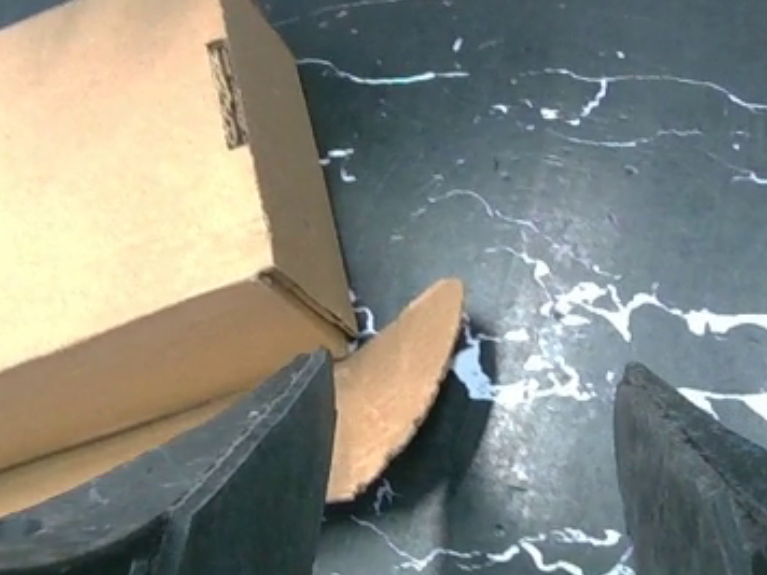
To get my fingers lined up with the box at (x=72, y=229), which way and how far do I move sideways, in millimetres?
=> 87 millimetres to the left
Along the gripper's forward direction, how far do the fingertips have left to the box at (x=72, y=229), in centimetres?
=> ~4.3 centimetres
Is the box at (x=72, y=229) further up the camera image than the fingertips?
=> yes
